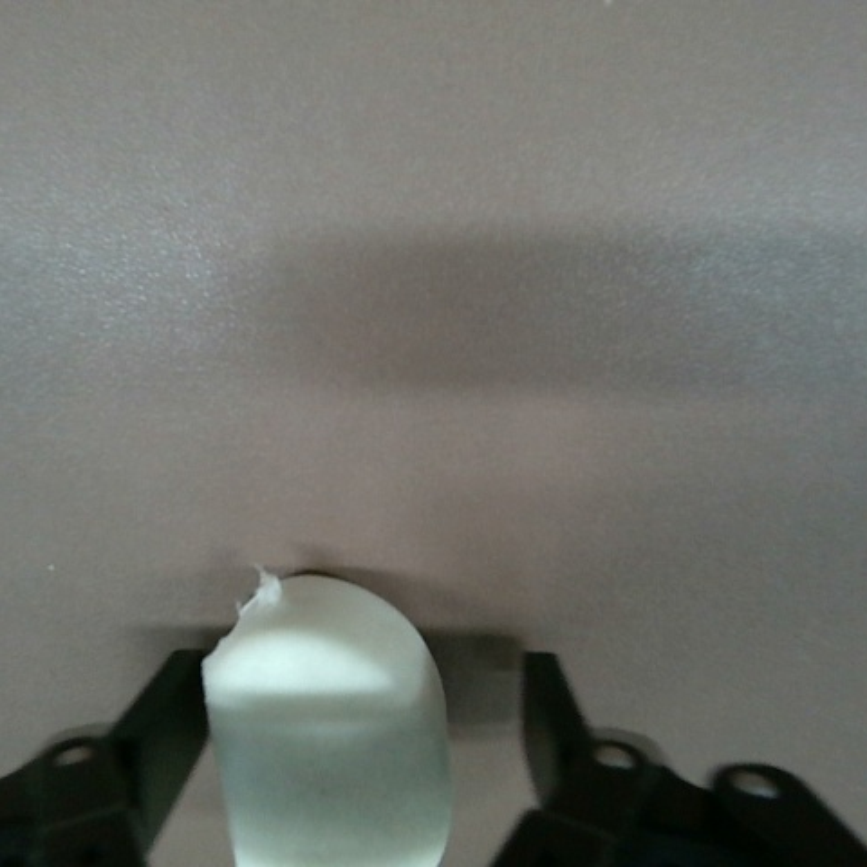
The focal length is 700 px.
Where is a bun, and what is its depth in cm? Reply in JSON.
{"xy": [331, 725], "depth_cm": 12.4}
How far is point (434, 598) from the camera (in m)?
0.145
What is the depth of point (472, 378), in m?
0.136
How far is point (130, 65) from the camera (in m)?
0.124
